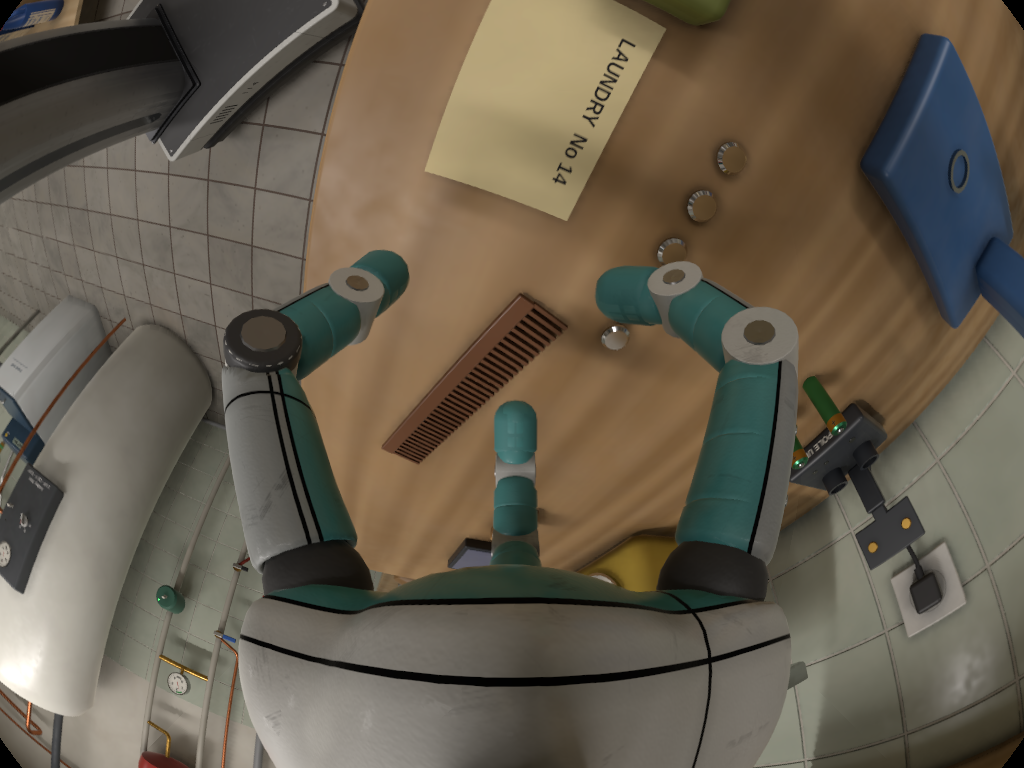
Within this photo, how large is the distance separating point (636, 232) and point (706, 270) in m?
0.046

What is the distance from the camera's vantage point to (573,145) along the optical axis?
0.430ft

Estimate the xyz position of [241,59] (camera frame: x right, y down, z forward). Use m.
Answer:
(-0.552, -0.663, 0.412)

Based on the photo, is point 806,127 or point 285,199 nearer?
point 806,127

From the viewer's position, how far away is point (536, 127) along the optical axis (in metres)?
0.126

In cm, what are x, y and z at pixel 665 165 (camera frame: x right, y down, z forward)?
(6.7, -9.6, 13.6)

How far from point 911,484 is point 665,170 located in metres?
0.484

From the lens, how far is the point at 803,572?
0.367 metres

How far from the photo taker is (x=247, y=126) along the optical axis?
69.3cm

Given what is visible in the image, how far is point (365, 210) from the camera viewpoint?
0.493 ft

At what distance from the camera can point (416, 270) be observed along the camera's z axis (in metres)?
0.173

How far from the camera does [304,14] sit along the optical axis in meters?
0.379

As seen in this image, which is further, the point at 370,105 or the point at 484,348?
the point at 484,348

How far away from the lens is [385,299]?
10.4 centimetres

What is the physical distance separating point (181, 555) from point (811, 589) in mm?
2033

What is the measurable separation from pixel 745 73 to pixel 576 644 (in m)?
0.197

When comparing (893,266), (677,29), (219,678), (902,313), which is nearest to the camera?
(677,29)

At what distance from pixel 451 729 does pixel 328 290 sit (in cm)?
9.3

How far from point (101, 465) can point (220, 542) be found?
0.661 meters

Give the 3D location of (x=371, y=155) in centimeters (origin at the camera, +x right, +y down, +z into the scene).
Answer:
(-6.0, -9.8, 13.3)

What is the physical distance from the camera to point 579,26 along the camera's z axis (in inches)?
3.76

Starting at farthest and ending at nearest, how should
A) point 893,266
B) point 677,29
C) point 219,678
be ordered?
point 219,678 → point 893,266 → point 677,29
